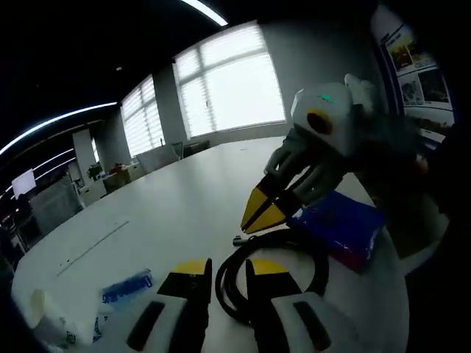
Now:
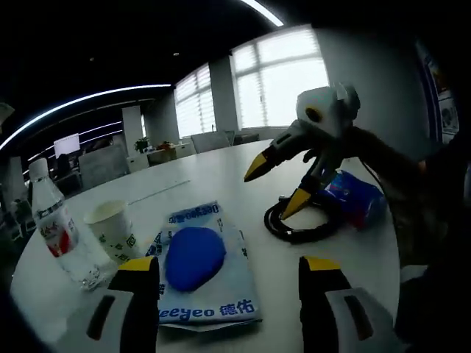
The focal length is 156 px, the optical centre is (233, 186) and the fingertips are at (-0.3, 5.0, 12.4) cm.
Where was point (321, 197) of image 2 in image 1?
[298, 229]
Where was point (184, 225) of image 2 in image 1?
[117, 306]
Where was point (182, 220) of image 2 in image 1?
[115, 299]
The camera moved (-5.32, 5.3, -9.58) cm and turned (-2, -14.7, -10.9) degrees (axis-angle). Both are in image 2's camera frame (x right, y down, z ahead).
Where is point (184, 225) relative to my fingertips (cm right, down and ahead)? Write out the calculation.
Same point in image 1: (117, 306)
Lens distortion: too large to triangulate
Depth by eye: about 24.1 cm
Right of the camera: about -8.1 cm
Down from the camera: about 6.4 cm
Offset = (right, down, depth) - fingertips = (-8.1, 6.4, 24.1) - (-0.3, 5.0, 12.4) = (-7.8, 1.4, 11.7) cm
If I closed now, would that point be between the fingertips? no
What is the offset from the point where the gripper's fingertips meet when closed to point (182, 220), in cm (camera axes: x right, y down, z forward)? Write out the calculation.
Same point in image 1: (115, 299)
Lens distortion: too large to triangulate
Depth by eye: about 25.1 cm
Right of the camera: about -8.8 cm
Down from the camera: about 5.9 cm
Offset = (right, down, depth) - fingertips = (-8.8, 5.9, 25.1) - (-0.3, 5.0, 12.4) = (-8.5, 0.9, 12.7) cm
If I closed now, would that point be between the fingertips? no
